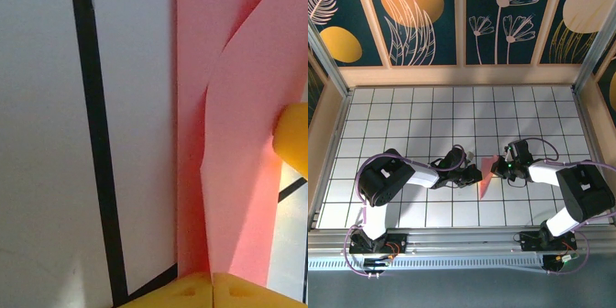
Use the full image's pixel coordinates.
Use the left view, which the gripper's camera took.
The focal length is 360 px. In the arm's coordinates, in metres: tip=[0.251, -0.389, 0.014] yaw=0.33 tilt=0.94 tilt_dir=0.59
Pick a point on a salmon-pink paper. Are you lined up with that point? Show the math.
Salmon-pink paper: pixel (241, 103)
Spot straight below the gripper: (192, 284)
Gap right in the picture ~ 0.017 m
Gap up in the picture ~ 0.047 m
Picture right, in the arm's axes = (cos(yaw), sin(yaw)) = (cos(0.33), sin(0.33)) = (0.946, 0.324)
Picture up, in the arm's axes = (-sin(yaw), cos(yaw)) = (-0.324, 0.946)
Move = gap right * picture right + gap up * picture up = 0.017 * (0.946, 0.324) + 0.047 * (-0.324, 0.946) = (0.001, 0.050) m
New position = tip + move = (0.251, -0.389) + (0.001, 0.050) = (0.252, -0.339) m
Distance to move = sqrt(0.001**2 + 0.050**2) = 0.050 m
Lined up (within 0.02 m)? 0.050 >= 0.02, so no
